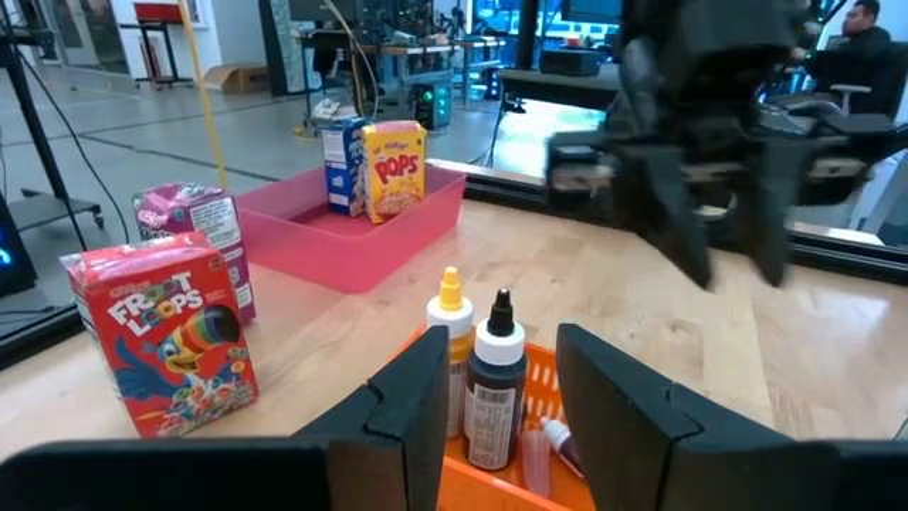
The separation between the fingertips and the dark bottle at [495, 391] measures 16 centimetres.
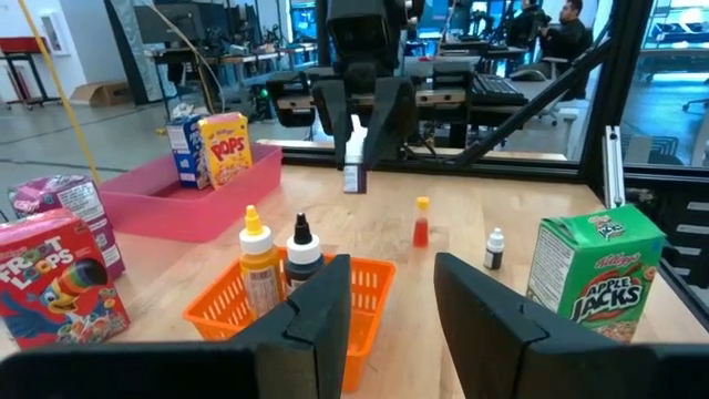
The separation between the fingertips and the yellow-capped bottle at [258, 263] measures 22 centimetres.
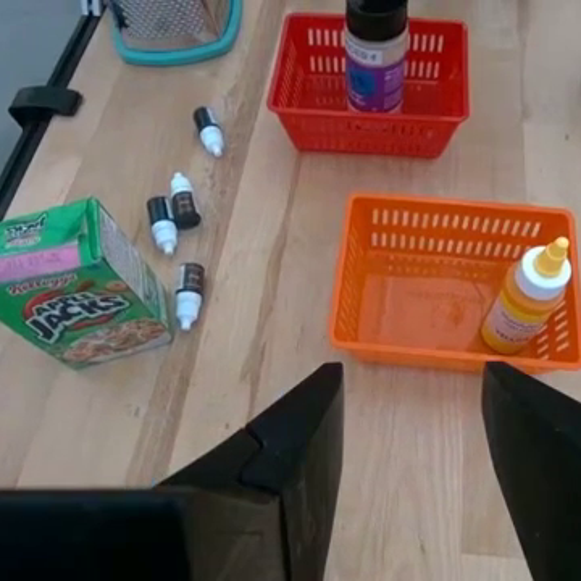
The separation between the fingertips and the yellow-capped bottle measures 20 centimetres.
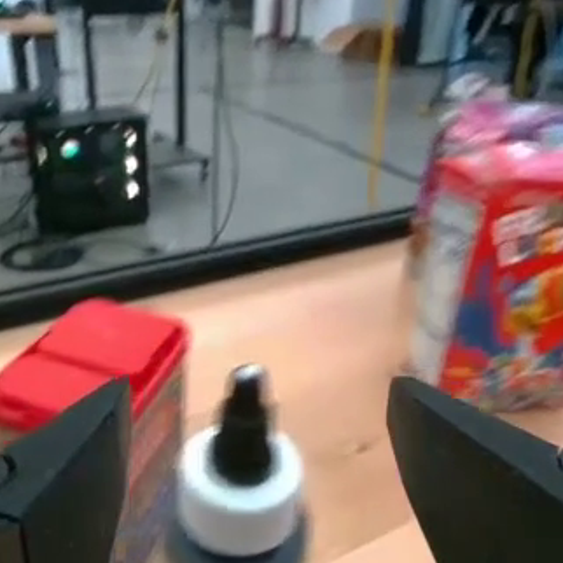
The separation between the fingertips and the red-lidded tin at [98, 348] measures 9 centimetres.
